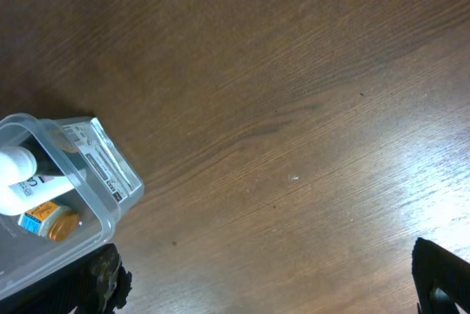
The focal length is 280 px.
[request] Looking at the image, is the white bottle @ (10,200) situated on the gripper's left or right?
[reply] left
[request] Measure how far the white cap @ (9,164) is from the gripper's fingertips. I need it in m. No need to be exact. Number only.
[reply] 0.24
[request] What is the remaining forward travel for the fingers to reach the white bottle @ (10,200) (m)? No need to be exact. Number only.
[reply] 0.14
